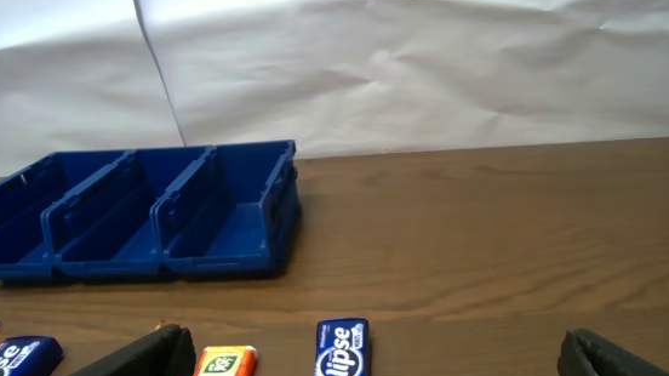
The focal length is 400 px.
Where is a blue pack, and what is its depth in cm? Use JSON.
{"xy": [342, 360], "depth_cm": 26.3}
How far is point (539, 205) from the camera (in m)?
0.47
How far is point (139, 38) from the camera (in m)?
0.52
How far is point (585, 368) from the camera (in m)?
0.09
